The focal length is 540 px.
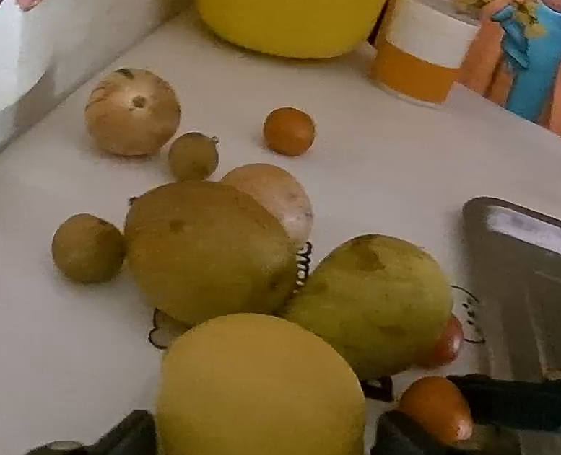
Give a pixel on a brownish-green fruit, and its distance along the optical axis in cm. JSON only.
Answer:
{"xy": [206, 251], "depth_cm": 17.5}

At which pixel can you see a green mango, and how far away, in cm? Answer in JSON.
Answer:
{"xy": [370, 303], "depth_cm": 17.4}

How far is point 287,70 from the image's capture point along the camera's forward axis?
456 mm

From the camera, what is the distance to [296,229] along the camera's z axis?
23.4cm

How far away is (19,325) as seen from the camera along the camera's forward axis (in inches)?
7.04

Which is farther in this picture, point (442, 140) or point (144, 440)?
point (442, 140)

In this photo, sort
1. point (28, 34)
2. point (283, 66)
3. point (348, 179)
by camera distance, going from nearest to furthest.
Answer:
point (28, 34) < point (348, 179) < point (283, 66)

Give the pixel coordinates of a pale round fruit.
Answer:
[276,193]

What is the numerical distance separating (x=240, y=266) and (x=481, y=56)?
75.9 cm

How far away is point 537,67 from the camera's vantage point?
0.776m

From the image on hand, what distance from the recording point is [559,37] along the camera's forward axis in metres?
0.742

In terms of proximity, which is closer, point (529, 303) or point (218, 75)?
point (529, 303)

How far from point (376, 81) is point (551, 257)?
0.242m

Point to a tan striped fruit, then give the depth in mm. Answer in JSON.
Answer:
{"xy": [130, 111], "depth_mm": 267}

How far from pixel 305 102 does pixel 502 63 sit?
53.4 centimetres

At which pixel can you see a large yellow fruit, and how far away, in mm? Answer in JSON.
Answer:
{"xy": [261, 419], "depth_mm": 120}

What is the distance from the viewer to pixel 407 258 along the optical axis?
0.613 feet

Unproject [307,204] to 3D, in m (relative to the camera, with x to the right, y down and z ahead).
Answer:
(0.012, -0.011, 0.244)

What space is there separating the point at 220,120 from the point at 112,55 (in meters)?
0.115

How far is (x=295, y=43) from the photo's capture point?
0.443 m

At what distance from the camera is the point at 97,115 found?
0.265m

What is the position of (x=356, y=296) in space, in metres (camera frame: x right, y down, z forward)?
(0.025, 0.023, 0.176)
